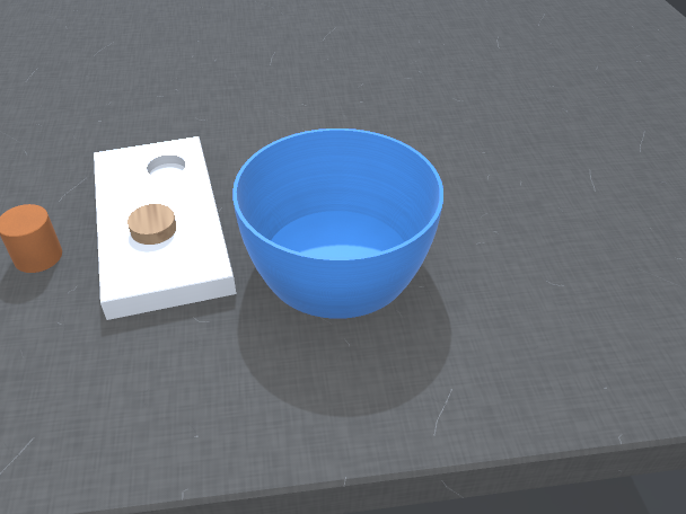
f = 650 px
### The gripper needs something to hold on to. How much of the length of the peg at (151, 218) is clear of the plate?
0.8 centimeters

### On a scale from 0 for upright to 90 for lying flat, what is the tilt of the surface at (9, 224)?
90°

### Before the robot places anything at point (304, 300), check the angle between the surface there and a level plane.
73°

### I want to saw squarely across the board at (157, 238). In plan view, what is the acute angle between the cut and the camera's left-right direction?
17°

